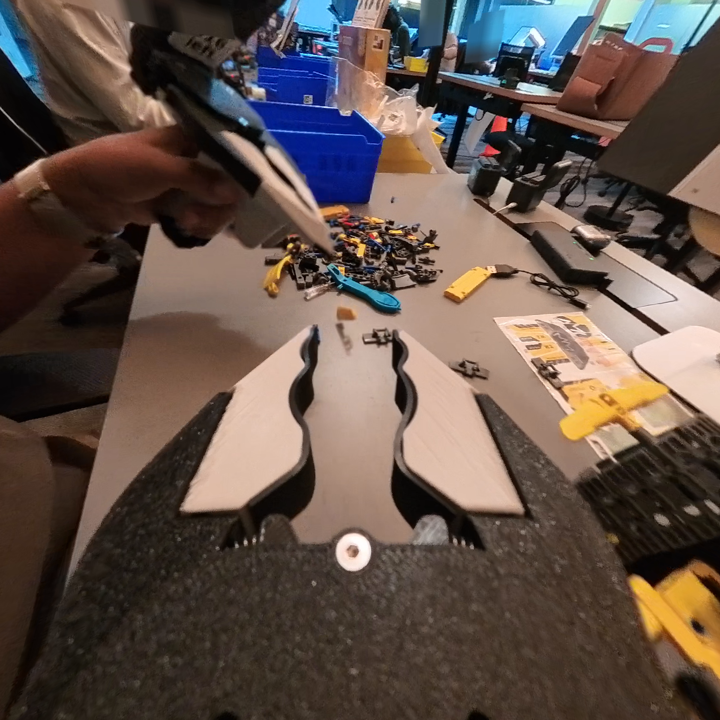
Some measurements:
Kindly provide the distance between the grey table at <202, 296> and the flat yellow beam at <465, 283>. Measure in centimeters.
The 3D distance between the grey table at <202, 296> and the flat yellow beam at <465, 283> comes to 31.6cm.
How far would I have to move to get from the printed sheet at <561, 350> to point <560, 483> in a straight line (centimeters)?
Between the printed sheet at <561, 350> and point <560, 483>, the distance is 31.9cm.
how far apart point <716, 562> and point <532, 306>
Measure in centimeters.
The estimated distance from point <532, 306> to point <716, 562> is 30.6cm.
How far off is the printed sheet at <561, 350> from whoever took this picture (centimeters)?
The printed sheet at <561, 350> lies at roughly 33.2cm from the camera.
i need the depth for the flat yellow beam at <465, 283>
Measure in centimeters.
From the look of it, the flat yellow beam at <465, 283> is 39.0cm from the camera.
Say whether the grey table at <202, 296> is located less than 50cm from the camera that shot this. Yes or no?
yes
